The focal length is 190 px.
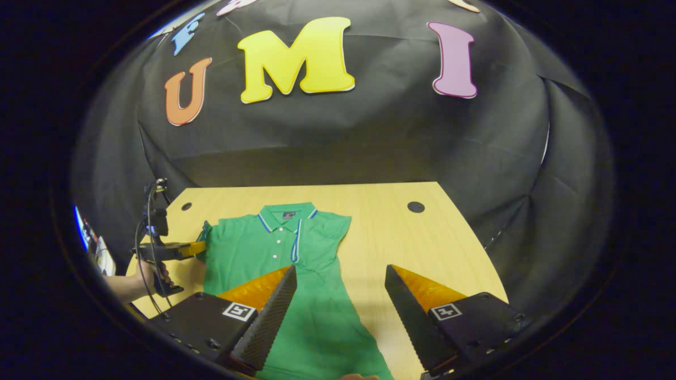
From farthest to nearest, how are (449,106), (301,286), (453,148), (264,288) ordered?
(453,148), (449,106), (301,286), (264,288)

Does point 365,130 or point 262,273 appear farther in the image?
point 365,130

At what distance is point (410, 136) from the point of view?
0.484 meters

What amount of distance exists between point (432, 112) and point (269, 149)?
0.509 m

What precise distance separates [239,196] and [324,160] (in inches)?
13.77

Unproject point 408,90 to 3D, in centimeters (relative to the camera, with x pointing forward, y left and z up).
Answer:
(38.4, -18.3, 29.7)

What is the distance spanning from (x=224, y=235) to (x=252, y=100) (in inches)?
17.60

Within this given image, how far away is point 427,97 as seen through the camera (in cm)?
38.6

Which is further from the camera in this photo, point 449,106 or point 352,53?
point 449,106

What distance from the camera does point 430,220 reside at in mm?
454

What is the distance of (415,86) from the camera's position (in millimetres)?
370

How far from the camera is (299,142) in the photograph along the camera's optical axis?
0.513 meters

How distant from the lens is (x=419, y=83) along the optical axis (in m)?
0.363

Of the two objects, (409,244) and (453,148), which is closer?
(409,244)

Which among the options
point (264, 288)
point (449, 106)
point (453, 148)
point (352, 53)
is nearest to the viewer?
point (264, 288)

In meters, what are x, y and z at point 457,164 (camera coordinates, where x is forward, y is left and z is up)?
(0.523, -0.414, 0.102)

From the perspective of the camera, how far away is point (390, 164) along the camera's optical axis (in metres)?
0.565

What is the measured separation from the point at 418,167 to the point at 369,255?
1.255 ft

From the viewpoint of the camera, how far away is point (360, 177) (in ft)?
2.005

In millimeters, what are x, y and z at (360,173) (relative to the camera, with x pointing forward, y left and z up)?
(598, -75, 62)

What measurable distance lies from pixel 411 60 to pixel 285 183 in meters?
0.607

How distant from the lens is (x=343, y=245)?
0.402 metres

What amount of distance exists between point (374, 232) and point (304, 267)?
0.197 meters
